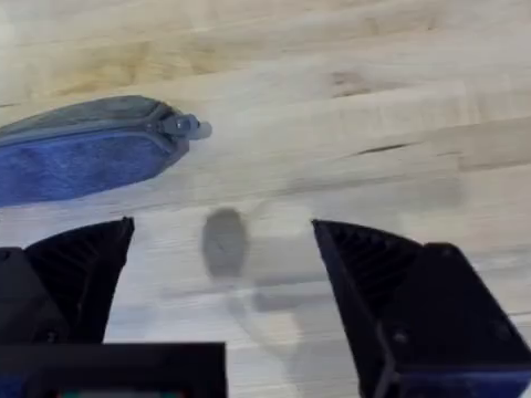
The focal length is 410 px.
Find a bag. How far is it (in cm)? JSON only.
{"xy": [96, 145], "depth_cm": 35.9}
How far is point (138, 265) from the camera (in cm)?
41.7
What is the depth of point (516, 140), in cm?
39.2
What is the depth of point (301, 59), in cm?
41.7
